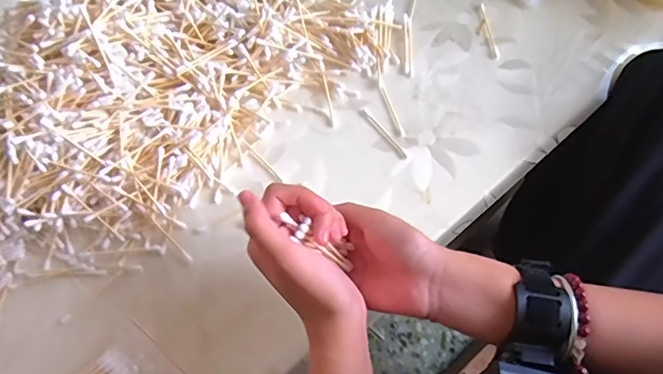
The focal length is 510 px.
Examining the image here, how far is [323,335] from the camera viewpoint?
31.6 centimetres

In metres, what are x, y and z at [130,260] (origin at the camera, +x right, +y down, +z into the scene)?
(-0.178, 0.066, 0.468)

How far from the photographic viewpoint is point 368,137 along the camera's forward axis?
0.501m

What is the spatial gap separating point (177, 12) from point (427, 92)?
25.6 centimetres

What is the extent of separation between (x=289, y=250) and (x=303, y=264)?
0.040ft

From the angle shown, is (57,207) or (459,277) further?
(57,207)

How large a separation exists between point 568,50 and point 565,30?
2.5 cm

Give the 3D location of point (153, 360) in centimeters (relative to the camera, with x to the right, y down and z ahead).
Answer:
(-14.4, 14.2, 42.8)

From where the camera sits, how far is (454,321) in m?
0.331

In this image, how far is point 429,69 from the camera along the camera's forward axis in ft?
1.716

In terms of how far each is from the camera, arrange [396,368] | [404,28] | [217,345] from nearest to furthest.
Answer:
[217,345], [404,28], [396,368]

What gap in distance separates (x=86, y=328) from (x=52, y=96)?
0.201 meters

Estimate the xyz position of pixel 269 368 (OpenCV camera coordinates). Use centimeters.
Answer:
(-5.1, 15.2, 43.1)

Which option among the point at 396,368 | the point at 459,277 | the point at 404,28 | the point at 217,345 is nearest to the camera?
the point at 459,277

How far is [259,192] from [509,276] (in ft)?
0.823

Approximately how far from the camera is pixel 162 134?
481 mm

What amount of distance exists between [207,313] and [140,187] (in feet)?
0.418

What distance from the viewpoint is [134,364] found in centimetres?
42.6

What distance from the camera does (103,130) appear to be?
0.477 meters

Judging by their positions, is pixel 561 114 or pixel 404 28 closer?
pixel 561 114

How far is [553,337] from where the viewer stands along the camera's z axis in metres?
0.313

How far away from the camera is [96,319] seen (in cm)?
45.1

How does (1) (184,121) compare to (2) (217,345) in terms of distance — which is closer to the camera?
(2) (217,345)
